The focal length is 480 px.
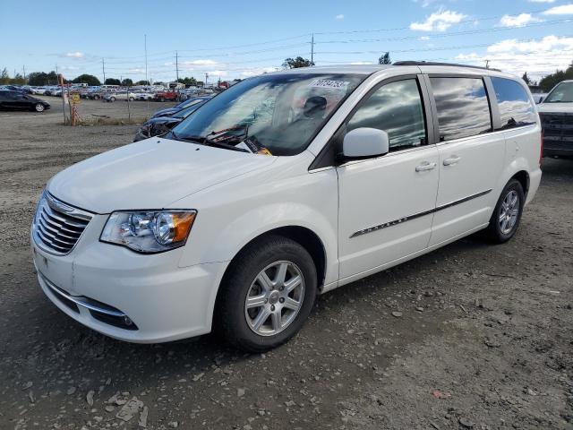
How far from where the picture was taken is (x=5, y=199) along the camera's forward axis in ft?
22.7

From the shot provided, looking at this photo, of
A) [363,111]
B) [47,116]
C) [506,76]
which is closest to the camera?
[363,111]

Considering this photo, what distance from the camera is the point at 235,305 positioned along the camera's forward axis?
2783 mm

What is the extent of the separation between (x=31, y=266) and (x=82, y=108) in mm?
36394

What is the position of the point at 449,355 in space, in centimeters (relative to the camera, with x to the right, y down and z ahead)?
(106, 91, 310)

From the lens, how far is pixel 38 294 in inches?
152

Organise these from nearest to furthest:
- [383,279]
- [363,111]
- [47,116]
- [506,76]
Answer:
[363,111] < [383,279] < [506,76] < [47,116]

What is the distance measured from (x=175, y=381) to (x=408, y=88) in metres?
2.73

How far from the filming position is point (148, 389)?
8.98 ft

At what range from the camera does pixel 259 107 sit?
12.2 feet

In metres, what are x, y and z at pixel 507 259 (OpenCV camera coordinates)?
(2.22, 0.45, 4.82)

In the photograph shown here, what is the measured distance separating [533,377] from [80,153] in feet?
36.4

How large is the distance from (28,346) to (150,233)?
4.36 ft

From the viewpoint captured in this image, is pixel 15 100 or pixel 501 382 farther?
pixel 15 100

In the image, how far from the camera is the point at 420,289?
160 inches

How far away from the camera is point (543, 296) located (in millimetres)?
3998

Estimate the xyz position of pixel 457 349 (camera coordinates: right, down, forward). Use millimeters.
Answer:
(1127, 891, 3168)

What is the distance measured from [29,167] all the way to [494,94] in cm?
866

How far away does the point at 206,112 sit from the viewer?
13.5 feet

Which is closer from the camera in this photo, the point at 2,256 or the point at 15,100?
the point at 2,256

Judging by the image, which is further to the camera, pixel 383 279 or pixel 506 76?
pixel 506 76

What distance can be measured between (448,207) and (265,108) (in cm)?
177

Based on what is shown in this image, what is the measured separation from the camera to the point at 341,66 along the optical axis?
12.9ft
